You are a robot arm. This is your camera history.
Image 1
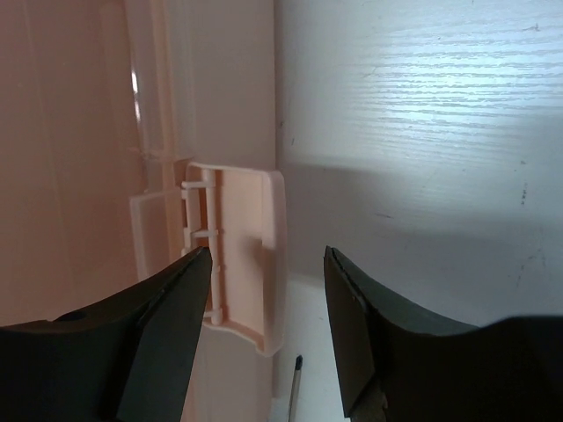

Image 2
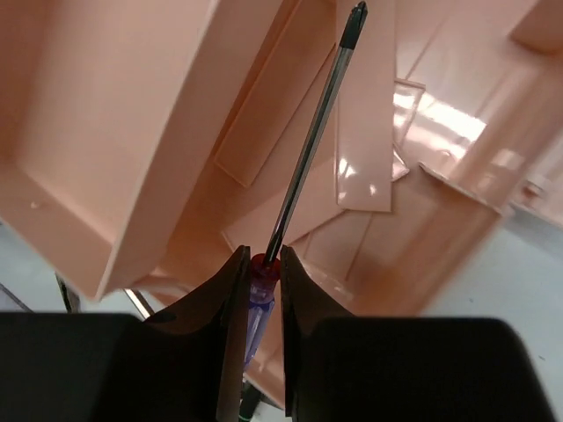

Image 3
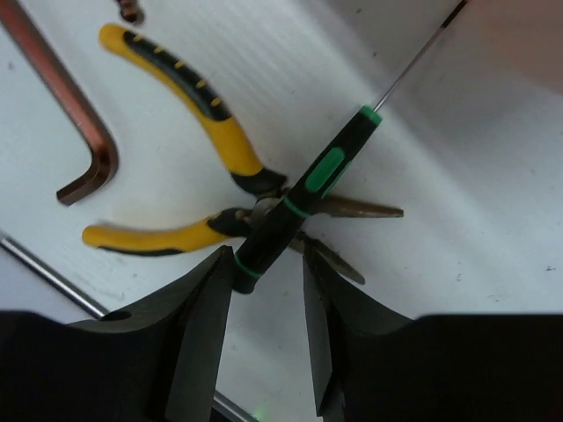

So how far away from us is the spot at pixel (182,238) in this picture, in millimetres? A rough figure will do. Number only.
176
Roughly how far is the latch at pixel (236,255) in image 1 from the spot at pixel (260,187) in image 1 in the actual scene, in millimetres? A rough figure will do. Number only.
37
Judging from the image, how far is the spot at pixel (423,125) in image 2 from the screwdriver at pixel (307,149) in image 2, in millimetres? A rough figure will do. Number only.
156
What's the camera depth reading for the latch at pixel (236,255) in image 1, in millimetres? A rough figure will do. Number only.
164
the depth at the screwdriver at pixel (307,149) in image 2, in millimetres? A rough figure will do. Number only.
128
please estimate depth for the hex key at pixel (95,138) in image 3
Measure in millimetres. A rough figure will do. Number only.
166
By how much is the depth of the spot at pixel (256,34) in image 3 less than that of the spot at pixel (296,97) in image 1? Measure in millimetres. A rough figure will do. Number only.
98
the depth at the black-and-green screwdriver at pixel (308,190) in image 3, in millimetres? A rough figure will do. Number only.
142
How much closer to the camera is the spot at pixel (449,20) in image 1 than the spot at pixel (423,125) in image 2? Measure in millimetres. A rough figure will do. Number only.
69
